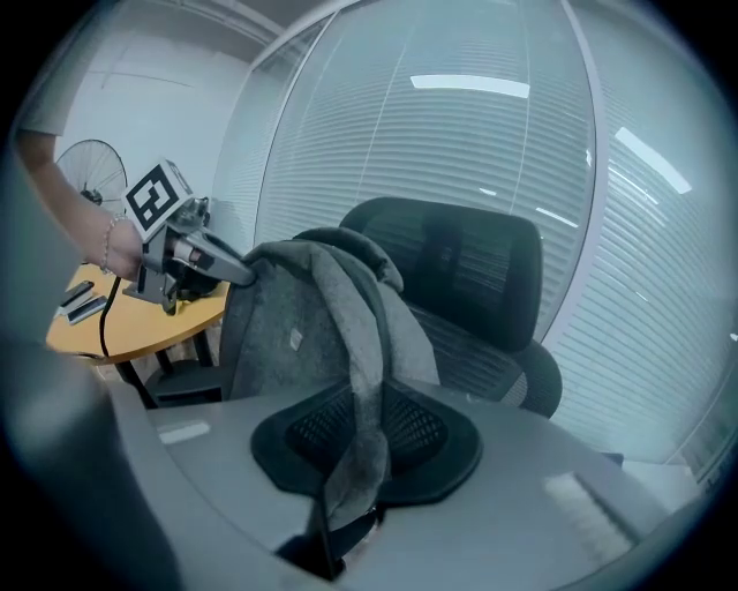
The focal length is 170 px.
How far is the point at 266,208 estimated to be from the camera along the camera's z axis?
65.5 cm

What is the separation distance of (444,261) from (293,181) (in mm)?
621

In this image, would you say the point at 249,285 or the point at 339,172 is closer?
the point at 249,285

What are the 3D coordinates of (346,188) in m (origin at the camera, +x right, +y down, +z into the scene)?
(-0.068, -0.293, 0.448)

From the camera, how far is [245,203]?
0.746 m

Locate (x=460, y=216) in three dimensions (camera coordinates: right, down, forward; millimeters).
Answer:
(134, -113, 231)

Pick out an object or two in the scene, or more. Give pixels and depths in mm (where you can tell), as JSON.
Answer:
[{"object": "chair", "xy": [473, 271], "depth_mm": 207}, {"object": "backpack", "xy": [290, 336]}]

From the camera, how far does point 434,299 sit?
25.6 centimetres

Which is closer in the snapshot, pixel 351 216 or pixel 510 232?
pixel 510 232

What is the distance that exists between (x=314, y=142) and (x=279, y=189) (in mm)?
235

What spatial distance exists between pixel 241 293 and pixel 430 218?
11.56 inches

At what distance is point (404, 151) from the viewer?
0.350m

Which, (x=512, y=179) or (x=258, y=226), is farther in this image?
(x=258, y=226)

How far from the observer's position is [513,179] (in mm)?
248

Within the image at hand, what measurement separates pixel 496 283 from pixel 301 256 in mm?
211

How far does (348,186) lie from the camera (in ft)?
1.455

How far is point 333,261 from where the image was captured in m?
0.130

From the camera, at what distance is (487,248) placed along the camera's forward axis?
0.191 metres
